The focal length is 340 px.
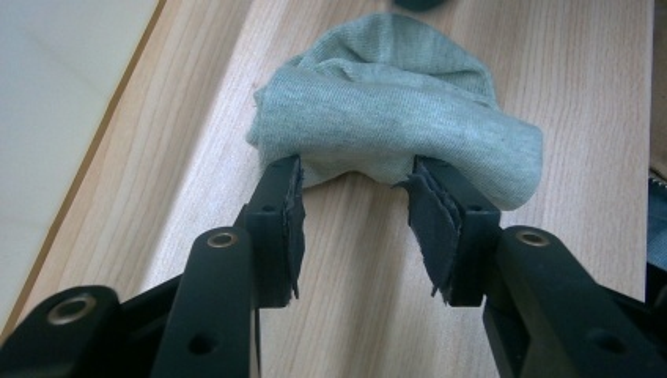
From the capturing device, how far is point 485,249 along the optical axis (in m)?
0.073

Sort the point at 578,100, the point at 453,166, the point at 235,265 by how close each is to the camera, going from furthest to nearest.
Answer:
the point at 578,100 > the point at 453,166 > the point at 235,265

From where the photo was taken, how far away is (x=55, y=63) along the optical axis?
118 mm

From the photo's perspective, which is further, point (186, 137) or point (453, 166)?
point (186, 137)

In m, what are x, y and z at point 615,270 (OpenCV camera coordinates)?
(0.098, 0.028, 0.118)

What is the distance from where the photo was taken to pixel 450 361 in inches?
4.48

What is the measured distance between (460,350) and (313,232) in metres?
0.065

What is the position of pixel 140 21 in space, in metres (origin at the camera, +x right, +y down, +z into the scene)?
(-0.087, -0.076, 0.153)

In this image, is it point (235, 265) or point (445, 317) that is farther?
point (445, 317)

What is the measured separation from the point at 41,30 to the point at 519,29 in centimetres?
18.1

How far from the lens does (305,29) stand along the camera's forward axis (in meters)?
0.156

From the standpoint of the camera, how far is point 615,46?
14.2 cm

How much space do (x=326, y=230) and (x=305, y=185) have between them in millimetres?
19

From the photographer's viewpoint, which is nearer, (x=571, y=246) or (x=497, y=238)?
(x=497, y=238)

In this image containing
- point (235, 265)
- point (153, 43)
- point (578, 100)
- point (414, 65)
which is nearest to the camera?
point (235, 265)

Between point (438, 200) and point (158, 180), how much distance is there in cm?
11.4

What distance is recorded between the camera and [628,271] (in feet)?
0.386

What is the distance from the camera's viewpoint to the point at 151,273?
12.9 centimetres

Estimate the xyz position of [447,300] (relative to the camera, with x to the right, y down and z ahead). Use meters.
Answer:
(0.027, 0.026, 0.080)

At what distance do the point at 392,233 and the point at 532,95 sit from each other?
82 mm

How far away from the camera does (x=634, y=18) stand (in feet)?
0.475

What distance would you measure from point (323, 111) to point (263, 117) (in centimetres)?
1.5

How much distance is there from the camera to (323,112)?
0.084 meters
